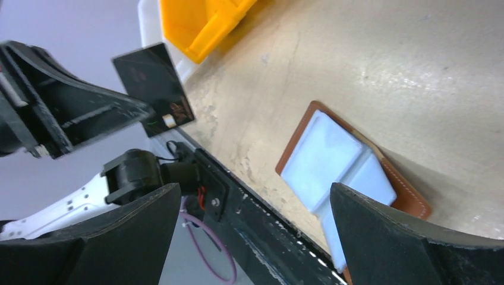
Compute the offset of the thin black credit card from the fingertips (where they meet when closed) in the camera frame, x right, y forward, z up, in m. (-0.108, 0.103, 0.104)
